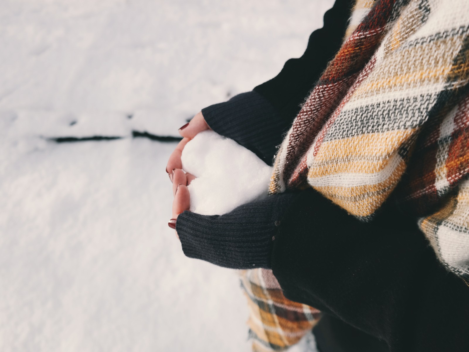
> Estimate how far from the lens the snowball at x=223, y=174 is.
~32.5 centimetres
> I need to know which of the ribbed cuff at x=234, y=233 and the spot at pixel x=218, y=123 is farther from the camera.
the spot at pixel x=218, y=123
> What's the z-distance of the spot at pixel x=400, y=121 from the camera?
~20.2 centimetres
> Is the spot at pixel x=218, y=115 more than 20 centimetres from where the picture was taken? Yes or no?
yes
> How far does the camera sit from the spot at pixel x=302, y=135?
~27.1 centimetres
